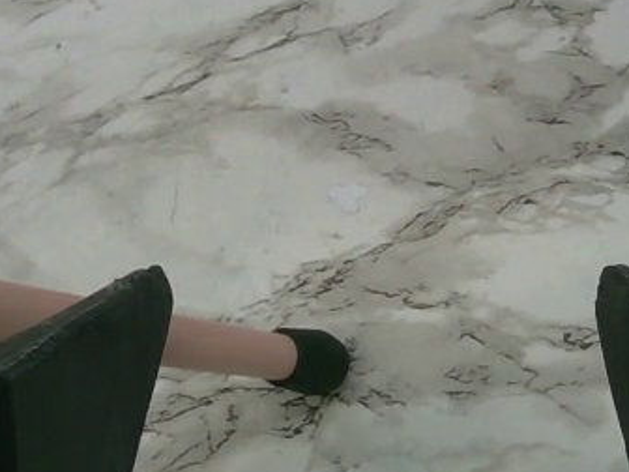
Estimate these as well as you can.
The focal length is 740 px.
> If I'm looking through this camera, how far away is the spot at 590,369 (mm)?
225 millimeters.
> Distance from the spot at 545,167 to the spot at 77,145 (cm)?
19.4 centimeters.
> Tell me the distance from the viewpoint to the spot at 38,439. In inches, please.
4.2 inches.
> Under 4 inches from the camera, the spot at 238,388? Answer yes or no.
No.
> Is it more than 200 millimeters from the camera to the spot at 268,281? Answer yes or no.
Yes.
